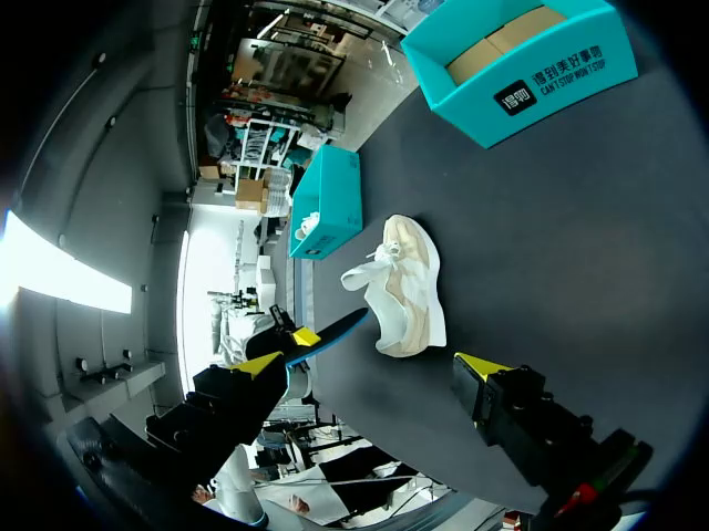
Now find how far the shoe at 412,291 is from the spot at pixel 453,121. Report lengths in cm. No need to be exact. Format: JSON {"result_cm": 28}
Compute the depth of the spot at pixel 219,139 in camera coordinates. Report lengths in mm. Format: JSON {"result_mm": 2484}
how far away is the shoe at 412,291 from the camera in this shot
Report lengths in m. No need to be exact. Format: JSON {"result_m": 0.39}
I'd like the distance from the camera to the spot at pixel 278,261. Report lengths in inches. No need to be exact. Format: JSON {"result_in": 79}
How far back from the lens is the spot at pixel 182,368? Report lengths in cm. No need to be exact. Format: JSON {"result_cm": 330}
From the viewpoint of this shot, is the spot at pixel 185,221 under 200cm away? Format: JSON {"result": false}
